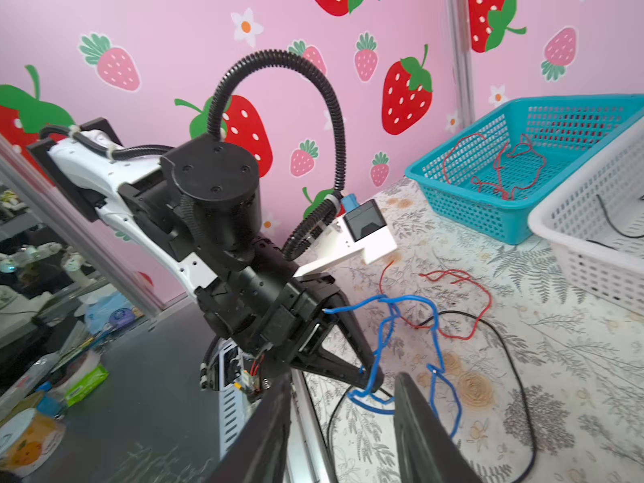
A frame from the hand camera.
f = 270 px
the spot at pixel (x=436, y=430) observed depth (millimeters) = 67
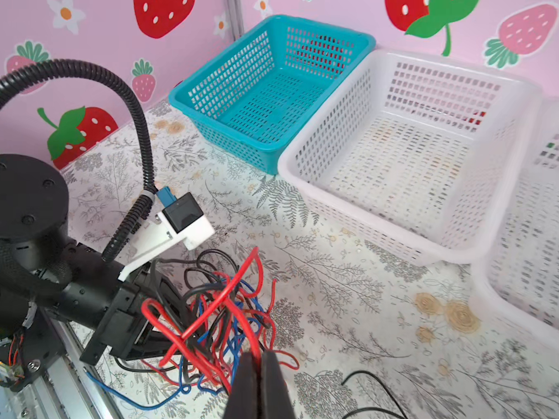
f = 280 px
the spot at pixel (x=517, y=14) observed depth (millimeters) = 454
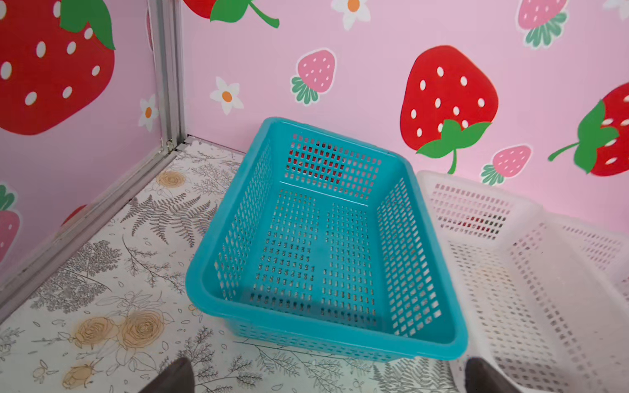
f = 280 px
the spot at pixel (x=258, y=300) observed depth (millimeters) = 344
